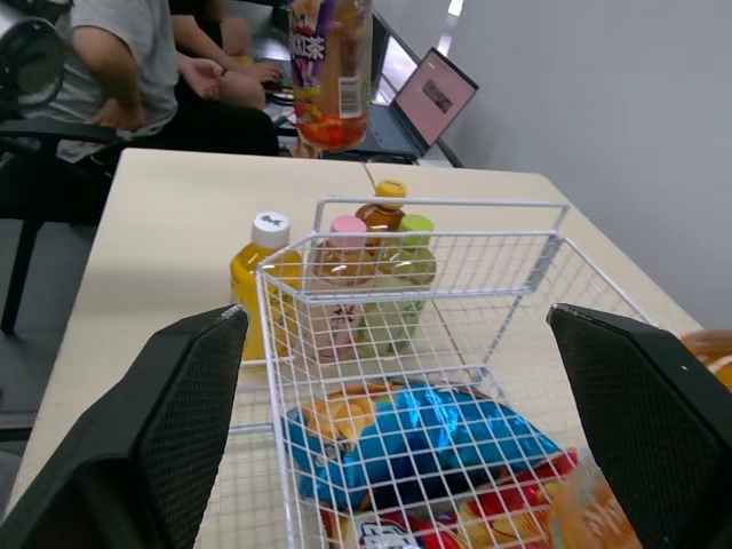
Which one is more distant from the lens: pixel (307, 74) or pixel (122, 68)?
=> Pixel (122, 68).
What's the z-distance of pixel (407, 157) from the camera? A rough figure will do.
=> 1253 millimetres.
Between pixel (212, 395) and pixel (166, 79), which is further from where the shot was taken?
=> Pixel (166, 79).
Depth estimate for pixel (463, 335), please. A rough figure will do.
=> 532 millimetres.
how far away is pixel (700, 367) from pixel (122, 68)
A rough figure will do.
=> 1199 millimetres.
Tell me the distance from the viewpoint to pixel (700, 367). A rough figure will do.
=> 68 millimetres.
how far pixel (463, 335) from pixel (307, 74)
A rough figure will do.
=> 332 millimetres.
